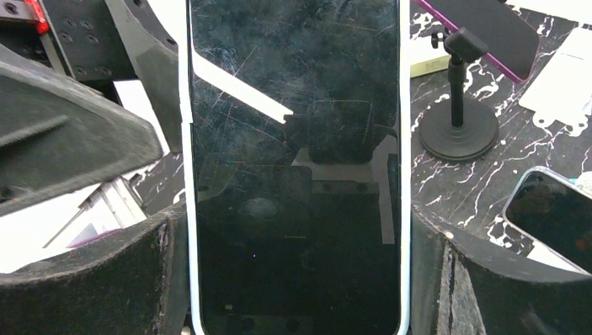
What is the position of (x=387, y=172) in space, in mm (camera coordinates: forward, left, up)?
(115, -29, -1)

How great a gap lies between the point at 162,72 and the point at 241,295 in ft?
0.48

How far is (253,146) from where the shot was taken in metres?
0.12

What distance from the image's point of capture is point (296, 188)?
118 millimetres

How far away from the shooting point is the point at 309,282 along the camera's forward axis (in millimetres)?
120

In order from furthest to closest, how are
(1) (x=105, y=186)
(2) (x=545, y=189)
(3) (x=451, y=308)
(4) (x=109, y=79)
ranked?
(1) (x=105, y=186), (2) (x=545, y=189), (4) (x=109, y=79), (3) (x=451, y=308)

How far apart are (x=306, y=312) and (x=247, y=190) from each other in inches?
1.75

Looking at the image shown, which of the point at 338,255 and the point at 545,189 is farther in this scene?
the point at 545,189

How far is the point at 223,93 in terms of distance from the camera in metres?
0.12

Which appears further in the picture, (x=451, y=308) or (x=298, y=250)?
(x=298, y=250)

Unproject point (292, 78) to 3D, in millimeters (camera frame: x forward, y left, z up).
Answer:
(115, 1, 28)

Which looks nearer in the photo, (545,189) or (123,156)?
(123,156)

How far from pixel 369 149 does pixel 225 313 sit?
0.234 feet

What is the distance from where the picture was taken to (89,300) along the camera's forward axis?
0.08 m

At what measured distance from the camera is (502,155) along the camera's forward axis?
0.49 m

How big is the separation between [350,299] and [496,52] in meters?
0.32

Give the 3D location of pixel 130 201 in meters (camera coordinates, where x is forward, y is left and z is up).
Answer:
(0.729, 0.319, -0.066)

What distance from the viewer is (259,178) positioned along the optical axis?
0.390 ft

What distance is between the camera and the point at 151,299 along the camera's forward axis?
10.4cm

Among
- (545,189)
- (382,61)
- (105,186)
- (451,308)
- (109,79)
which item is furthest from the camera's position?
(105,186)

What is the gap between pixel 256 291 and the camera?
0.397 ft

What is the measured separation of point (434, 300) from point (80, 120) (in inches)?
4.94
